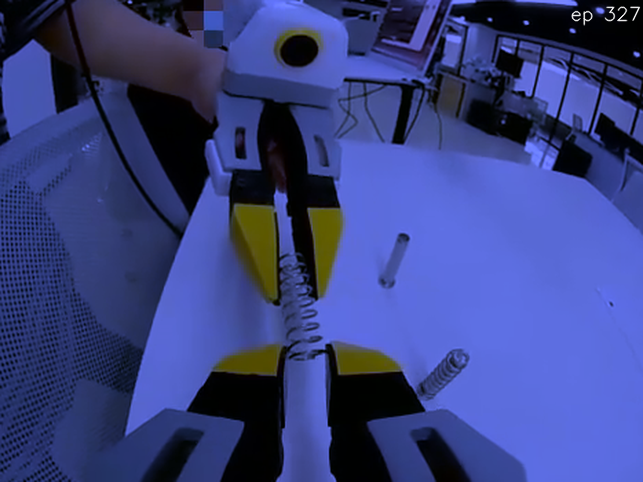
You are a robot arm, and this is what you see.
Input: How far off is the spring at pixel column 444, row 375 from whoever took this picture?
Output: 6.8 in
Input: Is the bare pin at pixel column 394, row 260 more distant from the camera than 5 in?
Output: yes
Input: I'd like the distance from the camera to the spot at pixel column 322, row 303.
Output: 10.1 in
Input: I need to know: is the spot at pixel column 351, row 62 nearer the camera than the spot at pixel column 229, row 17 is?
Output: no
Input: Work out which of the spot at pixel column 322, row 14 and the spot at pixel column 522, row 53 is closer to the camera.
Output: the spot at pixel column 322, row 14
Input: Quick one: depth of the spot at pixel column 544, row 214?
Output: 18.3 in
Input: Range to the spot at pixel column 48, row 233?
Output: 5.9 in
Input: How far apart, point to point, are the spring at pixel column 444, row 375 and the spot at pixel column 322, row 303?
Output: 4.8 in
